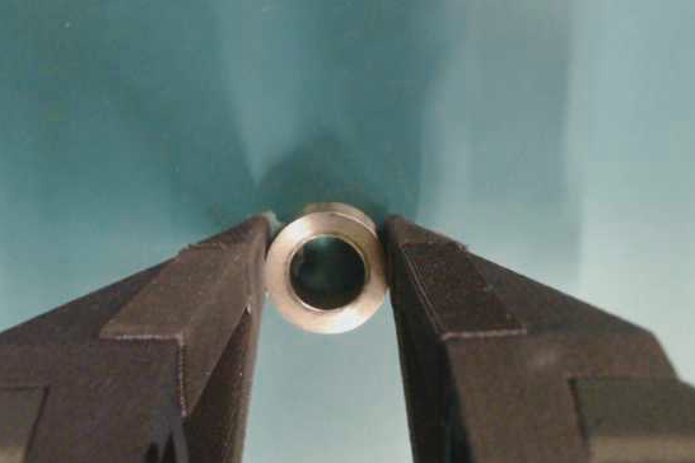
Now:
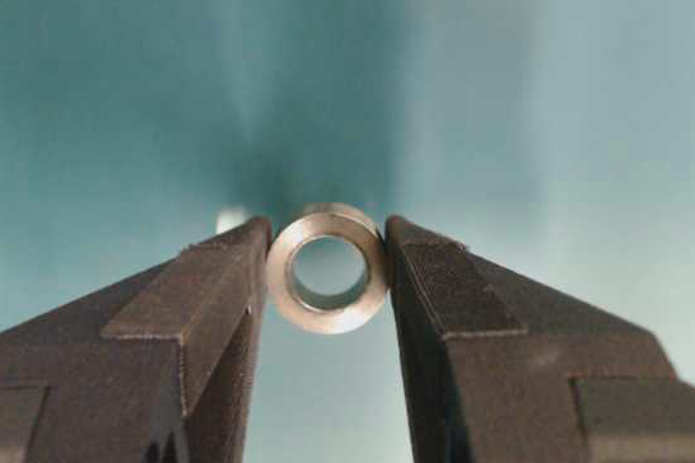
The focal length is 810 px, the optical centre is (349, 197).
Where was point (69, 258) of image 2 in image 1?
[51, 254]
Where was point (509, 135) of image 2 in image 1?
[535, 119]
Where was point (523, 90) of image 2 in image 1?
[551, 70]
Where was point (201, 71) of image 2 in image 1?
[194, 49]
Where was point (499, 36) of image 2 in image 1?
[525, 9]
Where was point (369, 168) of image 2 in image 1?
[380, 156]
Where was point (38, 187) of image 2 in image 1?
[16, 176]
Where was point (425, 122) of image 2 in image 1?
[442, 105]
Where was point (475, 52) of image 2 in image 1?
[498, 27]
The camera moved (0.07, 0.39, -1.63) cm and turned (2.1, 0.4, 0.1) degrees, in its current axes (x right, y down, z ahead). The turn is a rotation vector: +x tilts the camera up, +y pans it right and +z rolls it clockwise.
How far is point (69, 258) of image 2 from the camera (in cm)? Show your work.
Match in image 1: (51, 254)
Lens distortion: small
Corrected for the turn = (51, 254) rotated by (-2.1, -0.4, -0.1) degrees = (44, 285)
Disparity in y = 285 − 258 = 27 px
Pixels from centre = 285 − 197 = 88 px
Depth = (focal length × move down − pixels from centre × move ahead) / disparity = (810 × 0.39 − 88 × (-1.63)) / 27 = (315.9 − (-143.44)) / 27 = 459.34 / 27 = 17.0 cm
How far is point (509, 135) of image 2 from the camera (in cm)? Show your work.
Match in image 1: (535, 119)
Lens distortion: small
Corrected for the turn = (535, 119) rotated by (-2.1, -0.4, -0.1) degrees = (528, 149)
Disparity in x = 528 − 509 = 19 px
Pixels from centre = 528 − 349 = 179 px
Depth = (focal length × move right − pixels from centre × move ahead) / disparity = (810 × 0.07 − 179 × (-1.63)) / 19 = (56.7 − (-291.77)) / 19 = 348.47 / 19 = 18.3 cm
